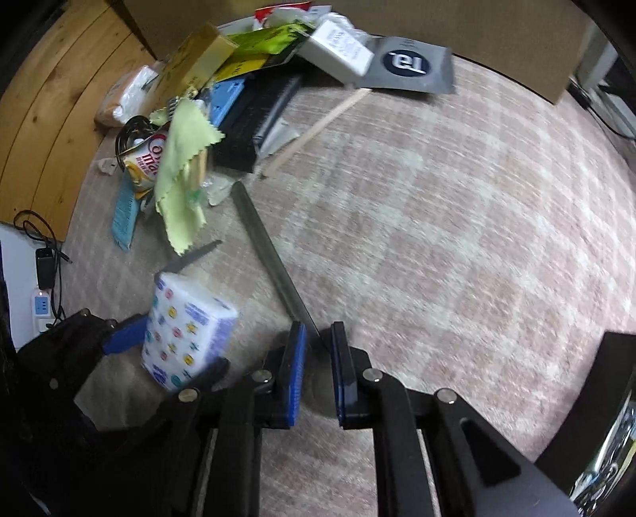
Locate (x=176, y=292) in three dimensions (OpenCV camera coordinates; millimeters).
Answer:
(-82, 16, 124)

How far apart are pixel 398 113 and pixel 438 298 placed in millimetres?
115

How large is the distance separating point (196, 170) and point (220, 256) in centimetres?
5.6

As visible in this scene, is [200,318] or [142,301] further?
[142,301]

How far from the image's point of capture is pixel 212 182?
150mm

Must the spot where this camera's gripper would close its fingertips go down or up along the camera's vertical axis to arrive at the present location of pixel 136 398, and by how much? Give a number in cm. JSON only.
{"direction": "down", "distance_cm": 9.0}

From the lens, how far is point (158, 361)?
12.5 cm

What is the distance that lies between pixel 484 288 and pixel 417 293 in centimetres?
3.9

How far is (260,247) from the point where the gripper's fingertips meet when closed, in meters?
0.059

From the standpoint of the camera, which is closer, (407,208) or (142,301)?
(407,208)

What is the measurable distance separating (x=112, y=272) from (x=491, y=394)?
0.319 m

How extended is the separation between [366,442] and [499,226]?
144 mm

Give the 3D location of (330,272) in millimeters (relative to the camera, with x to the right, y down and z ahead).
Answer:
(7, 4, 129)

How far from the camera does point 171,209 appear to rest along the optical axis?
0.121m

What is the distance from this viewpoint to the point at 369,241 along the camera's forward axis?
0.414 feet

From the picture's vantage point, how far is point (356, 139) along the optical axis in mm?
134

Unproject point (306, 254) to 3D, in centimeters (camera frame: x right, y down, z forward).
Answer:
(-0.7, -0.5, 13.3)

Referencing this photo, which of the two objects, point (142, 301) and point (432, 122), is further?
point (142, 301)

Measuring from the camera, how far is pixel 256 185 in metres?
0.146

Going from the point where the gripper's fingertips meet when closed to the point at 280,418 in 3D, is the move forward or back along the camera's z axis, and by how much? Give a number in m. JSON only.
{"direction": "back", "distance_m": 0.064}

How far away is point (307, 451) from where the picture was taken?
12.0 centimetres

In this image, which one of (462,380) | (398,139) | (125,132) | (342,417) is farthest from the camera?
(125,132)

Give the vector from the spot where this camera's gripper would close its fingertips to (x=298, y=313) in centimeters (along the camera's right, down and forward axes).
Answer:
(-1.2, -1.0, 0.1)

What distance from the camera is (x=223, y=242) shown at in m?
0.147

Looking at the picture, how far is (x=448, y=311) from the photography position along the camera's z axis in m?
0.112

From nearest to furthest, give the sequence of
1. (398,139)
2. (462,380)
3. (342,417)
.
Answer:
(342,417) → (462,380) → (398,139)

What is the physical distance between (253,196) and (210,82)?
0.118 m
